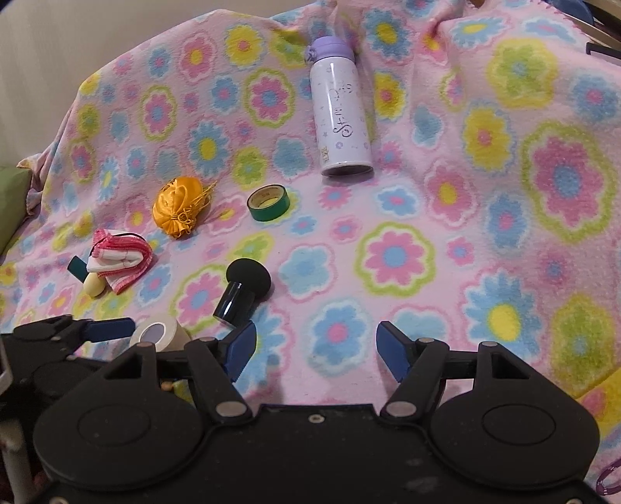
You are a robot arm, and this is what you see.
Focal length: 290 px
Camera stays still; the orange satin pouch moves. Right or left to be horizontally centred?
Right.

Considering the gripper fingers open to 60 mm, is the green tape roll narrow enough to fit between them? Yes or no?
Yes.

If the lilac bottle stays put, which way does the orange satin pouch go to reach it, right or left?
Right.

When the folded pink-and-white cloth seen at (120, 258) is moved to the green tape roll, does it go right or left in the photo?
Right.

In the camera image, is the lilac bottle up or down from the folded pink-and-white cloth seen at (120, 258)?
Up.

